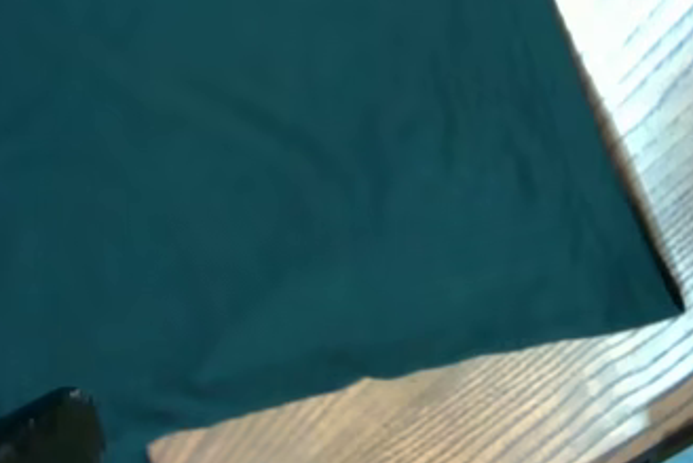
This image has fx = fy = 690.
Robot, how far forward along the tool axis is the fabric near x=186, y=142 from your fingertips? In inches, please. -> 12.4 inches
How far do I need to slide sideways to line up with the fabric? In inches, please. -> left: 5.6 inches
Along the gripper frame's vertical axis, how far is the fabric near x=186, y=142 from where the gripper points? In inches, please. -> down: 3.3 inches
